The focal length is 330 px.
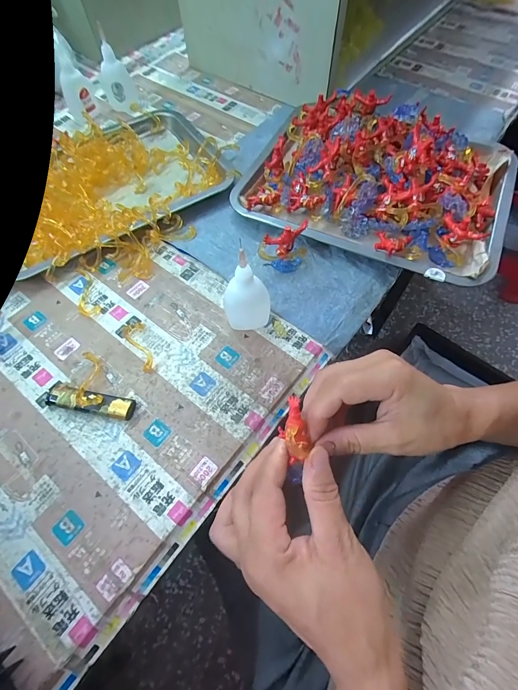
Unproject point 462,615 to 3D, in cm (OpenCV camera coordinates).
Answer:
(13.9, 18.6, 22.5)

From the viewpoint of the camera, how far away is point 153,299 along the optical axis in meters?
0.364

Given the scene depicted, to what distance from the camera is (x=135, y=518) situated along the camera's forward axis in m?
0.264

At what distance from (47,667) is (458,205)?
519 millimetres

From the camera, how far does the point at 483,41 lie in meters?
0.599

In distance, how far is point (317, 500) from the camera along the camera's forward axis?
0.206m

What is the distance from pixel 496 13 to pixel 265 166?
2.220ft

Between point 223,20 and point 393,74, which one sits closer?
point 223,20

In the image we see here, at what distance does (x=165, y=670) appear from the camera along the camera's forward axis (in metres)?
0.756

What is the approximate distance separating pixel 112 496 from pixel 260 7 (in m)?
0.637

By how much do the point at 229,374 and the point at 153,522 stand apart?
139mm

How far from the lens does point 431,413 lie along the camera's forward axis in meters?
0.224

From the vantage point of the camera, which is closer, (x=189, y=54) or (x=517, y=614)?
(x=517, y=614)

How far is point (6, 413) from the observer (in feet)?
1.001

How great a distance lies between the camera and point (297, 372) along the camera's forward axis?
32.1 centimetres

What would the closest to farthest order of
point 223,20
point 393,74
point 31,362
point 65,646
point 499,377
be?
1. point 65,646
2. point 31,362
3. point 223,20
4. point 393,74
5. point 499,377

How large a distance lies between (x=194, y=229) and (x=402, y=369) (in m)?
0.301

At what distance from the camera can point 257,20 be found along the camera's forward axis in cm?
47.2

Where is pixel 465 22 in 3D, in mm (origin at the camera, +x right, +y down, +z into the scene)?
(411, -643, 652)

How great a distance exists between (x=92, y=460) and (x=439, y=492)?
0.318 m

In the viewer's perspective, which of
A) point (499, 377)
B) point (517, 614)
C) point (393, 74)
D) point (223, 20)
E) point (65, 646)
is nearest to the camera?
point (517, 614)

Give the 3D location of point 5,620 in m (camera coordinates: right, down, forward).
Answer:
(-0.180, 0.196, 0.234)

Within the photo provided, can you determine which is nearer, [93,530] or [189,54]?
[93,530]
